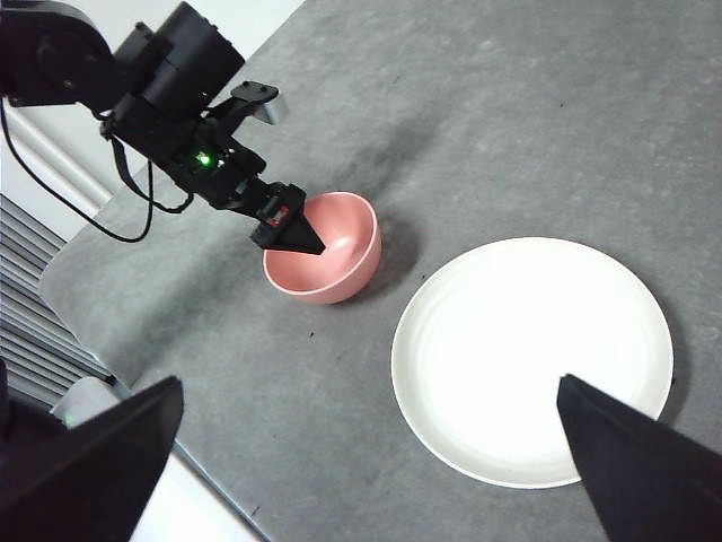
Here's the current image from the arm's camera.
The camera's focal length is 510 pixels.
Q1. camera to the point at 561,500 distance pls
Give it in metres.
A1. 0.340

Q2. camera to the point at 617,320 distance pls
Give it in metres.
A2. 0.385

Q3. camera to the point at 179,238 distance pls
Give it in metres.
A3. 0.674

